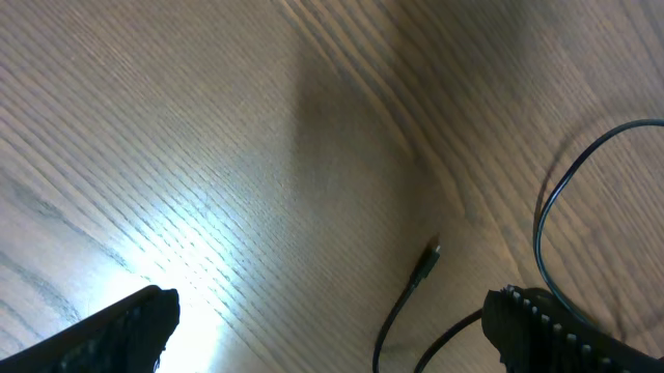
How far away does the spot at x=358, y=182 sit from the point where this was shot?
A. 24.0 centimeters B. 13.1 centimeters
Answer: A
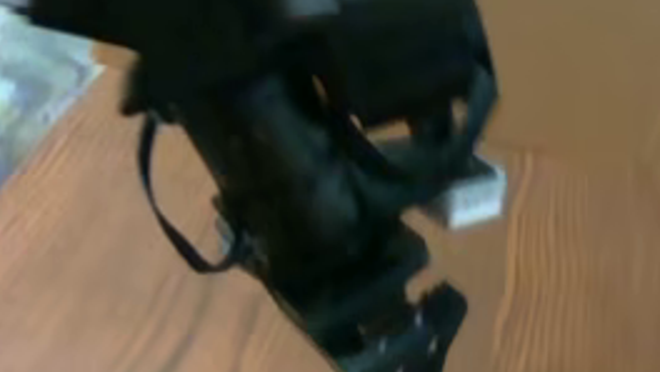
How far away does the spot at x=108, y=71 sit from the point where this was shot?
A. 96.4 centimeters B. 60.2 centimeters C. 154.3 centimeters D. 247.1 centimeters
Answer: A
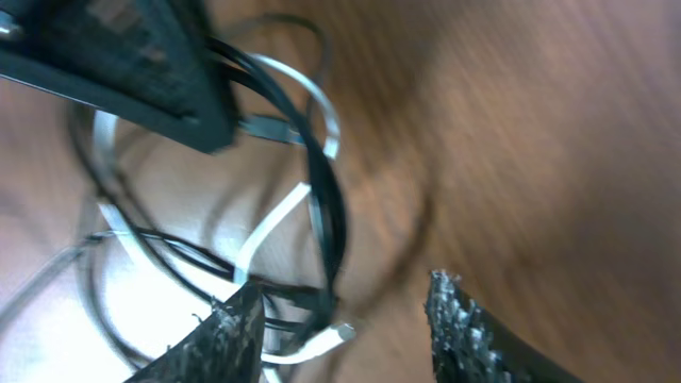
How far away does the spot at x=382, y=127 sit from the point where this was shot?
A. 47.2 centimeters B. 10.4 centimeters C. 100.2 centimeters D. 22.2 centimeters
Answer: D
